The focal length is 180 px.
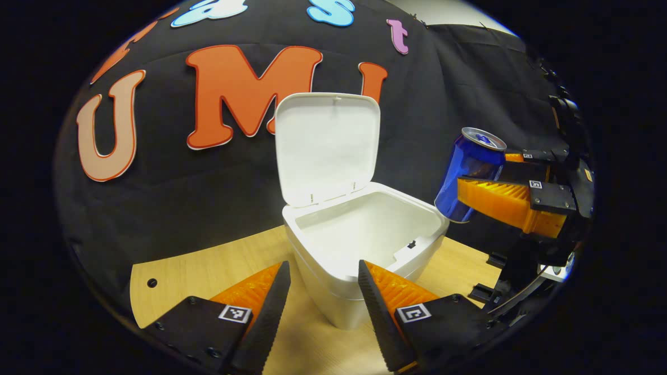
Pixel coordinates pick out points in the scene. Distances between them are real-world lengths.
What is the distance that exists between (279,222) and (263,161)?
0.854 feet

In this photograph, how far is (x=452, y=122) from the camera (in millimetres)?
514

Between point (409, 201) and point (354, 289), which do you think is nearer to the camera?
point (354, 289)

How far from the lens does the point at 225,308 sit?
2.34 inches

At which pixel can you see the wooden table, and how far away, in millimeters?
(199, 268), 386 millimeters

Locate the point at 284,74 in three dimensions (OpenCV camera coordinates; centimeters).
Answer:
(-12.4, -34.1, 37.8)

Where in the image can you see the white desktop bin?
(356, 251)

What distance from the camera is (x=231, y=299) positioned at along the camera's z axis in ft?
0.243

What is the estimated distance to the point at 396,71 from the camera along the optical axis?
525 mm

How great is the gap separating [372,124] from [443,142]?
17.72 inches

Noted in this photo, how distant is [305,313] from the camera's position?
316mm

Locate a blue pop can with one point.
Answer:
(470,156)

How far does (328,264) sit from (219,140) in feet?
1.340

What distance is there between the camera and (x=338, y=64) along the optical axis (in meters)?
0.426

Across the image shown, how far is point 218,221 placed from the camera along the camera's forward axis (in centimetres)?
45.6

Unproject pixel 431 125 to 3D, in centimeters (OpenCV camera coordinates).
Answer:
(37.0, -26.3, 57.0)

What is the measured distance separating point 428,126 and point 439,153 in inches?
4.67

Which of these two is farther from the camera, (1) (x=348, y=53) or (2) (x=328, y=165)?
(1) (x=348, y=53)

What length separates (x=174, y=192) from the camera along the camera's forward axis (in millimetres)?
336
